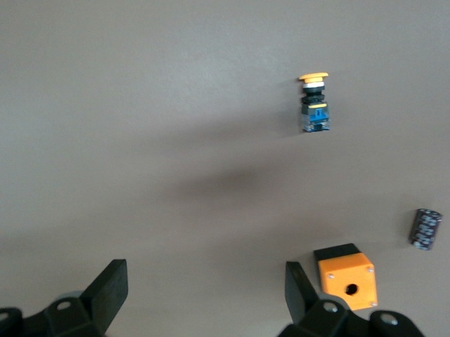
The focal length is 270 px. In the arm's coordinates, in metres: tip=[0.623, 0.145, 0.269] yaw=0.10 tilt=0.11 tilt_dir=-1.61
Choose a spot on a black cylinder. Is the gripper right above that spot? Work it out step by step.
Black cylinder: pixel (426, 228)
Going straight down, the gripper lands at: (220, 169)
Offset right in the image ≈ 0.330 m
Offset up in the image ≈ -0.098 m
Image right, in the arm's axes = (cos(yaw), sin(yaw)) = (cos(0.10), sin(0.10)) = (0.995, 0.100)
Image up, in the arm's axes = (-sin(yaw), cos(yaw)) = (-0.100, 0.995)
Move = offset right · image right + offset up · image up = 0.330 · (0.995, 0.100) + (-0.098) · (-0.100, 0.995) = (0.338, -0.065) m
Goal = tip + move = (0.623, 0.145) + (0.338, -0.065) = (0.961, 0.080) m
Length of the move = √(0.338² + (-0.065)²) = 0.344 m
Lined up (within 0.02 m)? 0.344 ≥ 0.02, so no
